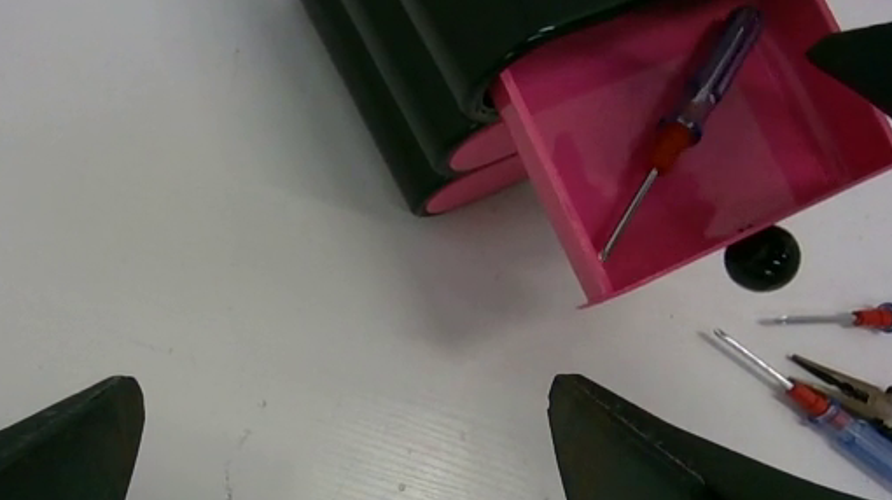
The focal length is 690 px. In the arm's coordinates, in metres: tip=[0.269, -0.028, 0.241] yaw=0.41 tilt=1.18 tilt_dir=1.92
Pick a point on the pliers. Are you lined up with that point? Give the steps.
Pliers: at (884, 408)
Going straight down, the gripper lands at: (301, 470)
Error right in the picture ≈ 0.372 m
Error up in the picture ≈ 0.037 m
Picture right, in the arm's axes = (cos(yaw), sin(yaw)) = (cos(0.41), sin(0.41)) = (0.917, 0.399)
Picture up, in the arm's axes = (-sin(yaw), cos(yaw)) = (-0.399, 0.917)
Move = error right × picture right + error up × picture up = 0.372 × (0.917, 0.399) + 0.037 × (-0.399, 0.917) = (0.326, 0.182) m
Goal = tip + move = (0.269, -0.028) + (0.326, 0.182) = (0.595, 0.154) m
Distance to move = √(0.326² + 0.182²) = 0.373 m
Lined up (within 0.02 m)? 0.373 ≥ 0.02, so no
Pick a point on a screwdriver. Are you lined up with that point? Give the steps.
Screwdriver: at (864, 444)
Going straight down, the gripper lands at: (301, 470)
Error right in the picture ≈ 0.349 m
Error up in the picture ≈ 0.014 m
Picture right, in the arm's axes = (cos(yaw), sin(yaw)) = (cos(0.41), sin(0.41)) = (0.917, 0.399)
Picture up, in the arm's axes = (-sin(yaw), cos(yaw)) = (-0.399, 0.917)
Move = error right × picture right + error up × picture up = 0.349 × (0.917, 0.399) + 0.014 × (-0.399, 0.917) = (0.314, 0.152) m
Goal = tip + move = (0.269, -0.028) + (0.314, 0.152) = (0.583, 0.124) m
Distance to move = √(0.314² + 0.152²) = 0.349 m
Lined up (within 0.02 m)? 0.349 ≥ 0.02, so no
